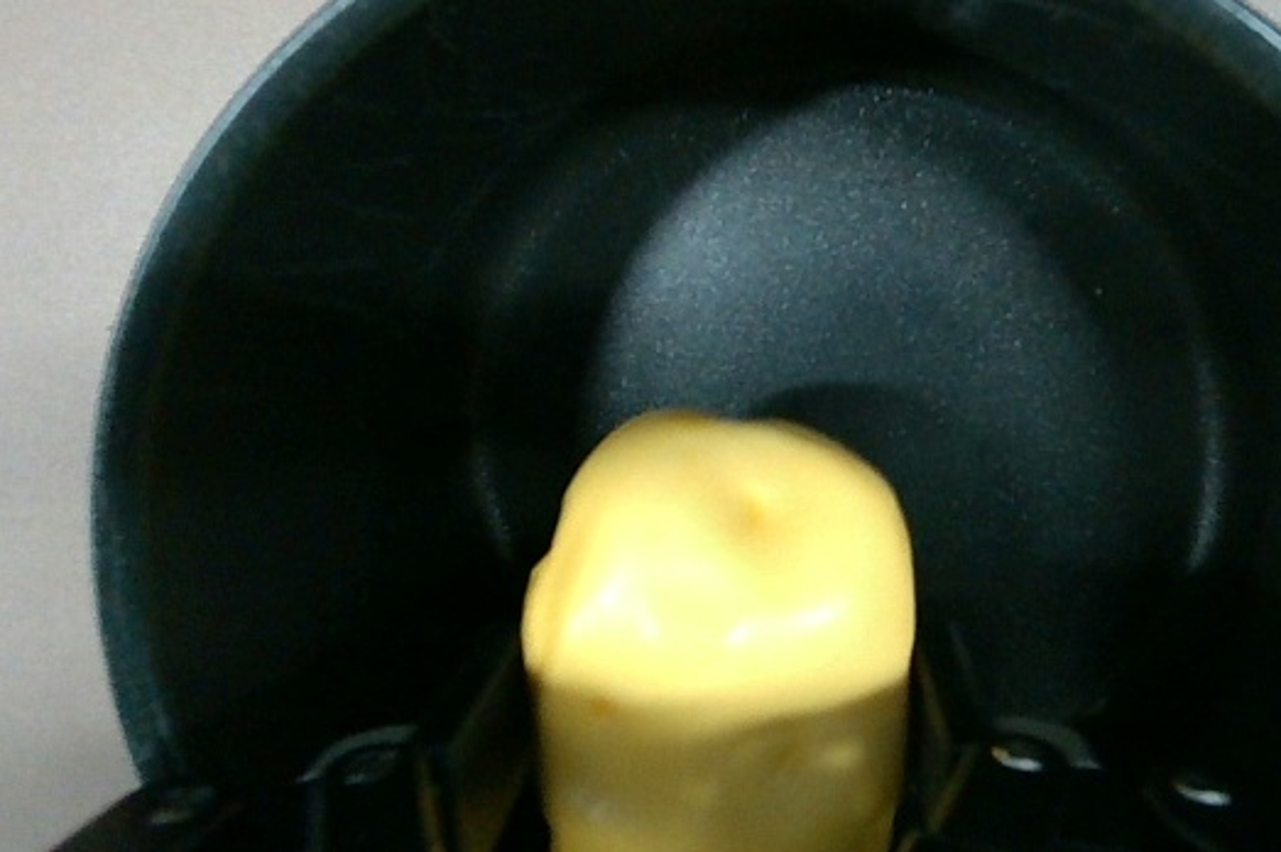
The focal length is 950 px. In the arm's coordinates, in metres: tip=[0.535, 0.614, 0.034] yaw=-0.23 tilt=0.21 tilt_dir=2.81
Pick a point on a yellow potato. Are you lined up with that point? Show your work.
Yellow potato: pixel (721, 635)
Where the gripper would land: (719, 662)
Error right in the image: about 0.010 m
Error up in the image: about 0.020 m
Image right, in the arm's axes = (cos(yaw), sin(yaw)) = (cos(-0.23), sin(-0.23)) = (0.974, -0.228)
Image up, in the arm's axes = (-sin(yaw), cos(yaw)) = (0.228, 0.974)
Move = error right * image right + error up * image up = 0.010 * (0.974, -0.228) + 0.020 * (0.228, 0.974) = (0.014, 0.017) m
New position = tip + move = (0.535, 0.614) + (0.014, 0.017) = (0.549, 0.631) m
Distance to move = sqrt(0.014^2 + 0.017^2) = 0.022 m
Lined up (within 0.02 m)? 0.022 >= 0.02, so no
